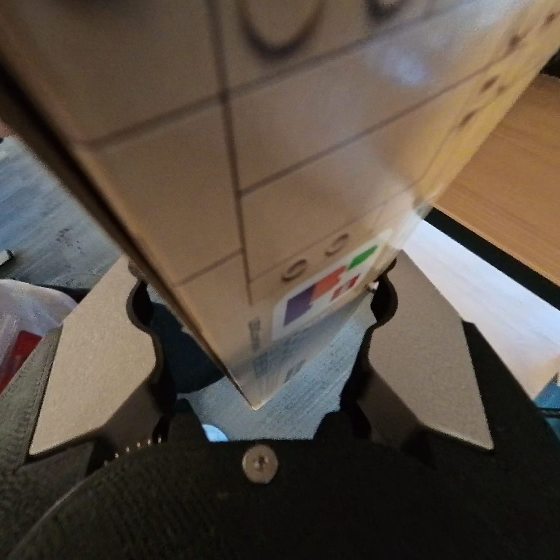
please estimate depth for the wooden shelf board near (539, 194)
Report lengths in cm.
roughly 53.4 centimetres
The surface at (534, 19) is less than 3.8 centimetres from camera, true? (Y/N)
N
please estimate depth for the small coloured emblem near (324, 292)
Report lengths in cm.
roughly 9.0 centimetres
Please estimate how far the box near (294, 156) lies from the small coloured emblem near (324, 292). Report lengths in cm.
roughly 5.3 centimetres
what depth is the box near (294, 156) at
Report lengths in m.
roughly 0.042 metres
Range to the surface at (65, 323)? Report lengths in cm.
roughly 8.1 centimetres
